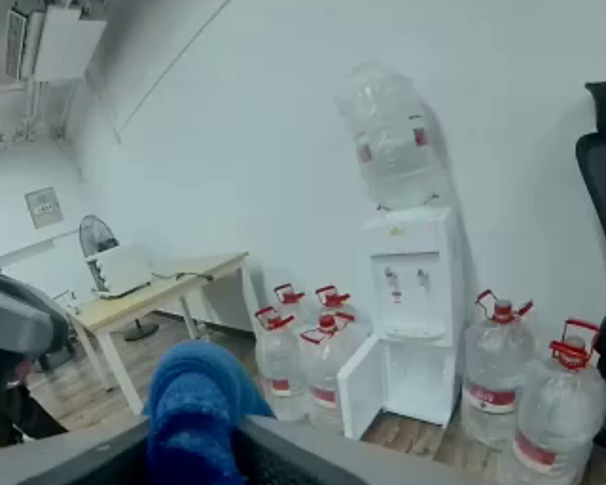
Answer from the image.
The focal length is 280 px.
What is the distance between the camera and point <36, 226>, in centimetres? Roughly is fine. 282
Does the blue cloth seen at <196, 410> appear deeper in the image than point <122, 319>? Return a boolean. False
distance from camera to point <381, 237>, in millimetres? 1055
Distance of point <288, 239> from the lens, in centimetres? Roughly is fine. 166
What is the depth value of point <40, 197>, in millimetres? 2901
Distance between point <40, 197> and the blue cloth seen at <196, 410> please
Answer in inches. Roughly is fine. 181
